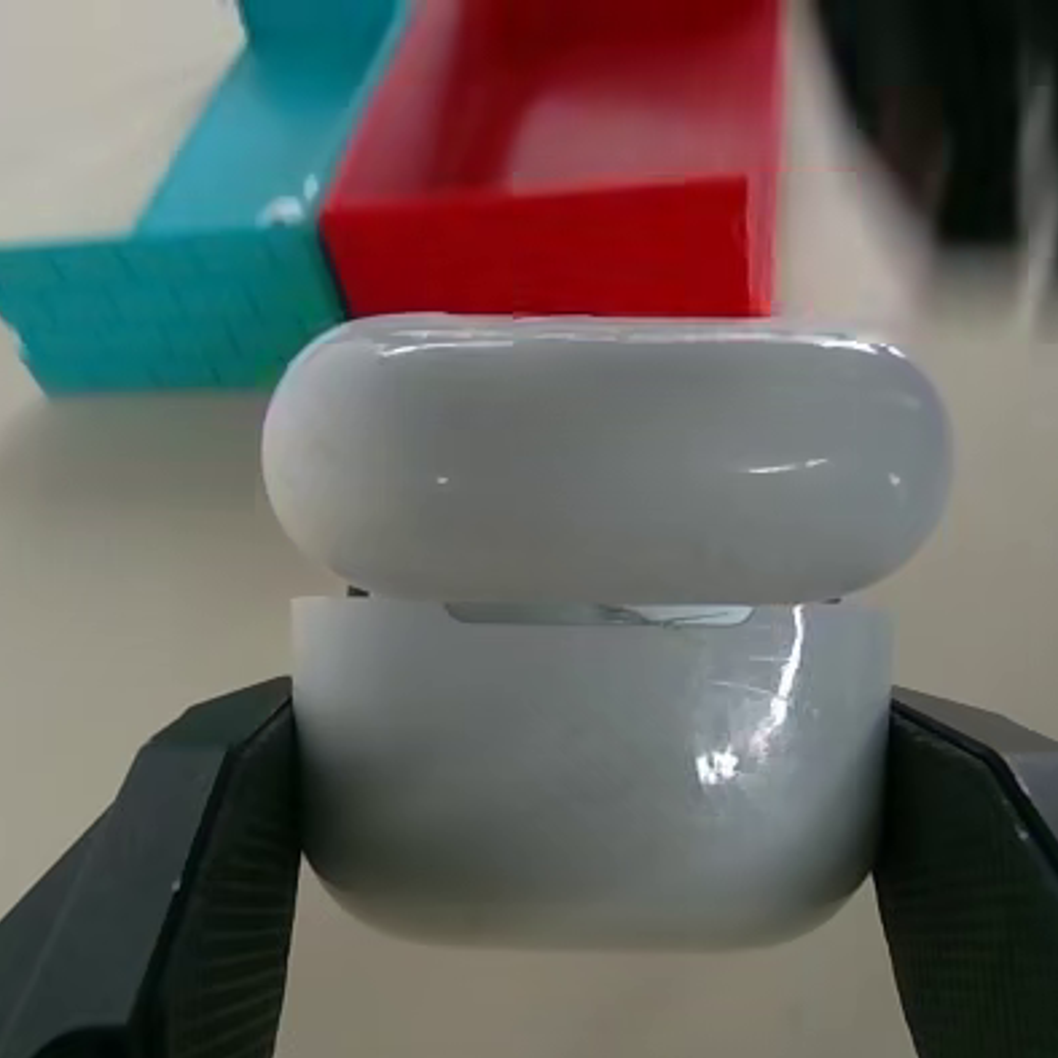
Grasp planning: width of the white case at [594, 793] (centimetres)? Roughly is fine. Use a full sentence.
In reality, the white case at [594, 793] is 5 cm wide.
